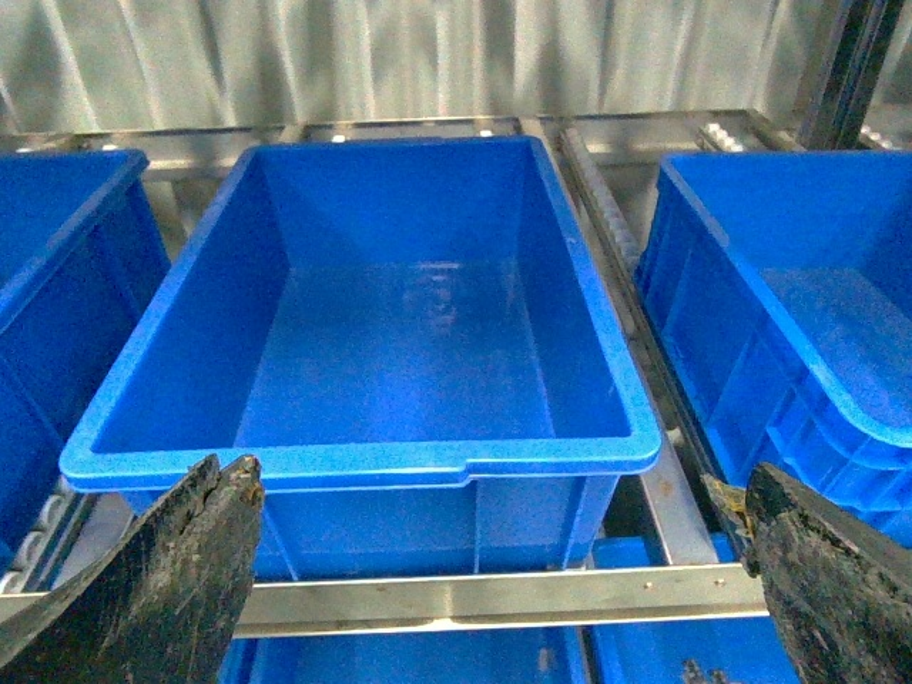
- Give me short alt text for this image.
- Empty blue bins on a metal rack
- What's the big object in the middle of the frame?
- It's an empty blue plastic bin with an open top.
- Determine the axial distance between the fingertips and the box near x=362, y=465. Answer in m. Round it.
- about 0.16 m
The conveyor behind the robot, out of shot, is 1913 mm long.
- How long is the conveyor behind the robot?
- The conveyor is 1913 mm long.
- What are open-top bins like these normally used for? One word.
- Storage
